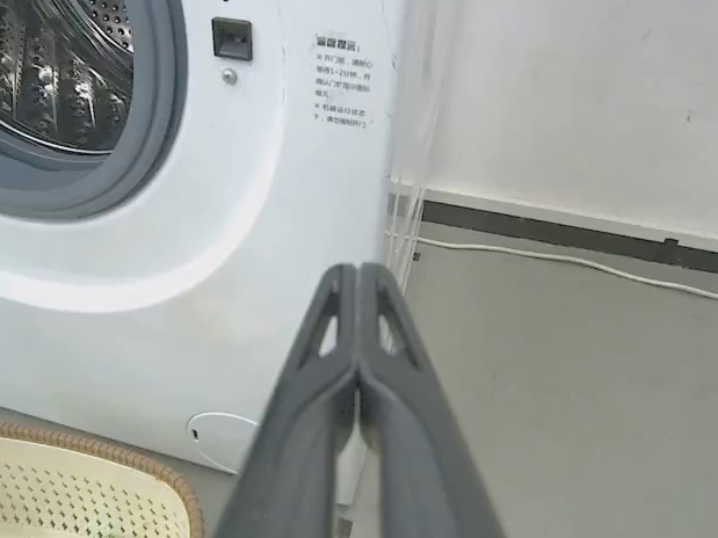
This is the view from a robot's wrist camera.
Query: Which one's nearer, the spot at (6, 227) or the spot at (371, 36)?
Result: spot at (371, 36)
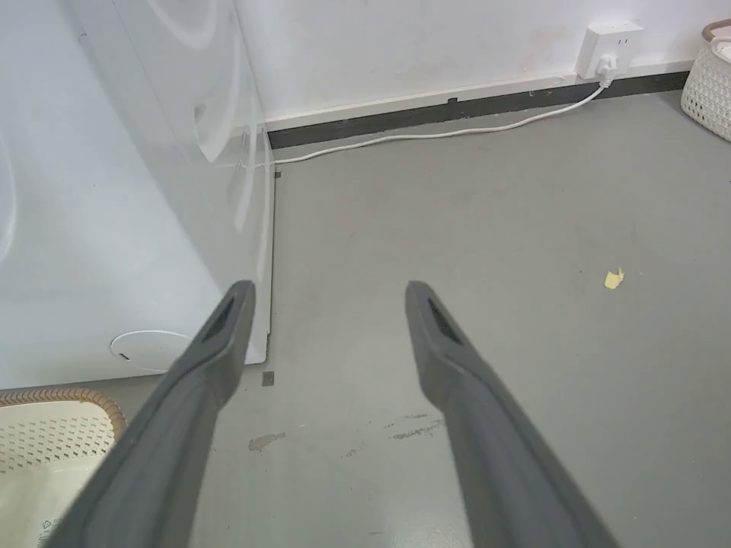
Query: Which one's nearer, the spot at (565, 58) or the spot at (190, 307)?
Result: spot at (190, 307)
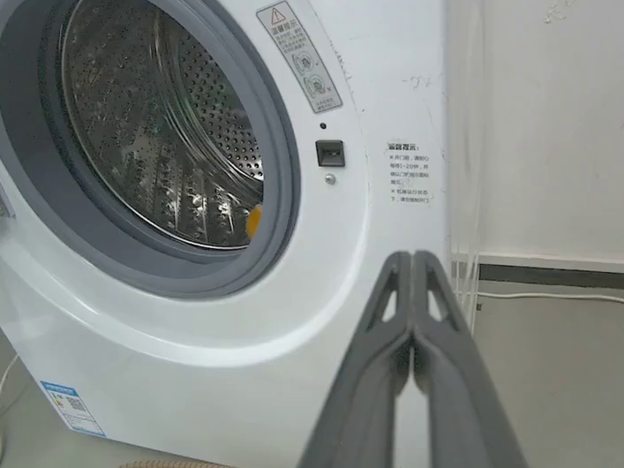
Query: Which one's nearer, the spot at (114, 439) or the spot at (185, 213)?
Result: spot at (185, 213)
